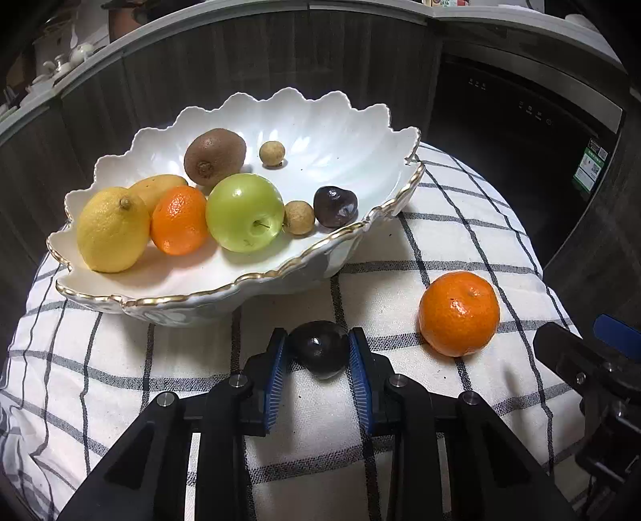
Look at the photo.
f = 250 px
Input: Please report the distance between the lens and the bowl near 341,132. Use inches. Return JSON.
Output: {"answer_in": 8.3}
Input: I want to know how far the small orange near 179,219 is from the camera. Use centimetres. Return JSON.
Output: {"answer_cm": 13.2}
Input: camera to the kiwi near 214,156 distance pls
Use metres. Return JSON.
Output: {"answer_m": 0.172}
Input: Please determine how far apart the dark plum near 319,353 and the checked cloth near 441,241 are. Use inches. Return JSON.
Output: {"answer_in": 5.2}
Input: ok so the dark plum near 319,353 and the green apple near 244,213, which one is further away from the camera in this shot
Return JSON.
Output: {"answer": "green apple"}
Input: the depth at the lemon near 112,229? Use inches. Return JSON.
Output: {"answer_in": 3.9}
